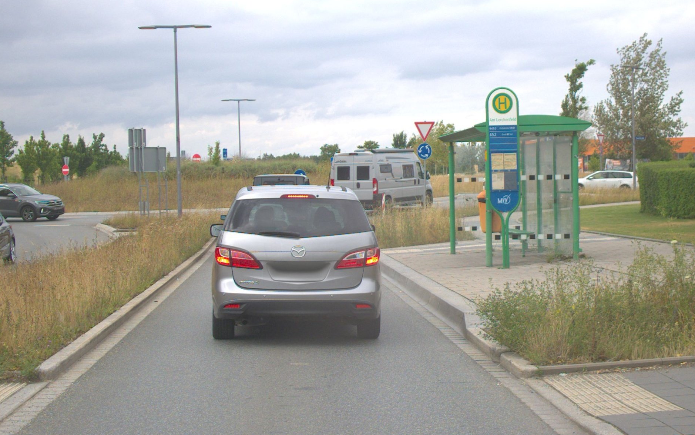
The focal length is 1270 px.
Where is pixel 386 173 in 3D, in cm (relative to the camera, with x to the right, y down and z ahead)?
(151, -167, 4854)

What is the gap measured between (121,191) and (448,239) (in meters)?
32.1

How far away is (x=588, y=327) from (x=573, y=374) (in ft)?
2.49

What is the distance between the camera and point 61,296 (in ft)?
49.2

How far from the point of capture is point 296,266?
12211 mm

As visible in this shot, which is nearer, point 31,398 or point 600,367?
point 31,398

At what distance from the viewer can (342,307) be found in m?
12.2

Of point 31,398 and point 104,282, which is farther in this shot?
point 104,282

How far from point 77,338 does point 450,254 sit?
14.7 metres

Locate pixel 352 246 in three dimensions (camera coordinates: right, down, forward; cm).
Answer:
(5, 28, 1226)

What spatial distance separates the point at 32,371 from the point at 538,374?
403 centimetres

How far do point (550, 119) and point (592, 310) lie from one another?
35.2 ft

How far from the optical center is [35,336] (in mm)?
11535

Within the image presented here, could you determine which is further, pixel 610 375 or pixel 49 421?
pixel 610 375

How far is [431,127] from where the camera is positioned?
4609 centimetres

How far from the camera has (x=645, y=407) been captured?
8.75 meters

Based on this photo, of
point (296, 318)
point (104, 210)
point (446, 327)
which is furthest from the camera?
point (104, 210)

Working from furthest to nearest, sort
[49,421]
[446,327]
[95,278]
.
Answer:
[95,278], [446,327], [49,421]

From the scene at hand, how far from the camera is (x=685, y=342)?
36.1ft

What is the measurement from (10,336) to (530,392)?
171 inches

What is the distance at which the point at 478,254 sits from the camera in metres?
26.0

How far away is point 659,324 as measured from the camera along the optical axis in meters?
10.9

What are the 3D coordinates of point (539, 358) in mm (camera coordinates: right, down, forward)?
(1598, 1163, 10565)
